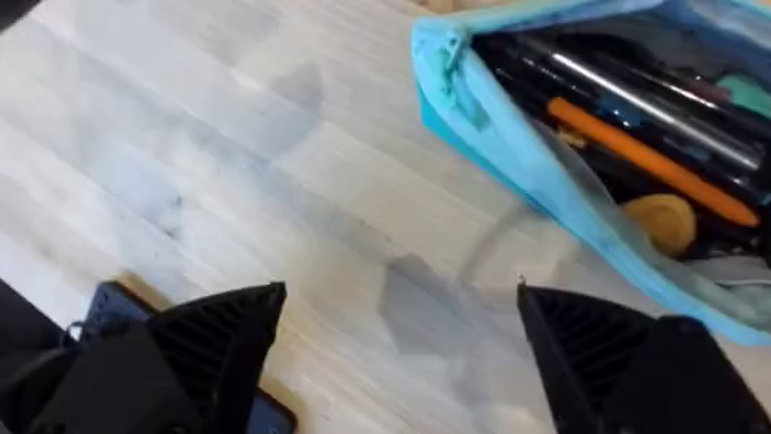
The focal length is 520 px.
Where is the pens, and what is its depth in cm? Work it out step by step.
Location: (653, 164)
Opposite edges: (549, 102), (757, 223)
Size in pixels = √((757 - 549)² + (223 - 102)²) = 241 px
Real size ≈ 11.4 cm
Depth = focal length · real size / size in pixels = 520 · 11.4 / 241 = 24.6 cm
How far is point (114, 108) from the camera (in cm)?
41.6
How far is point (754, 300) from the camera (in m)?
0.23
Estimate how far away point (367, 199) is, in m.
0.35
